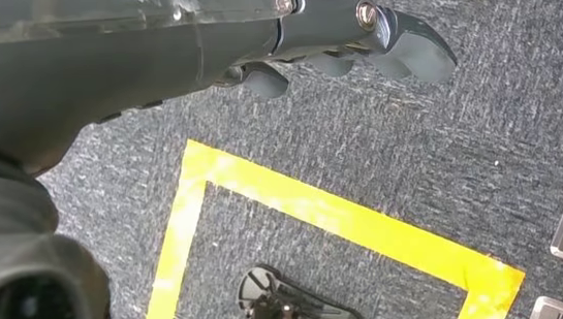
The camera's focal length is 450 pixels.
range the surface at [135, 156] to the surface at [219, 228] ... 0.215 meters.
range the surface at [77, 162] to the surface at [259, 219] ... 0.414 meters.
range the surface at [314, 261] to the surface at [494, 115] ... 0.342 meters.
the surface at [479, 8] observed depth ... 0.562 meters.
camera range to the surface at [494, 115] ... 0.560 meters.
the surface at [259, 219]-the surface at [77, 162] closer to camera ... The surface at [259, 219].
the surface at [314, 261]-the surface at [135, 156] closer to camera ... The surface at [314, 261].
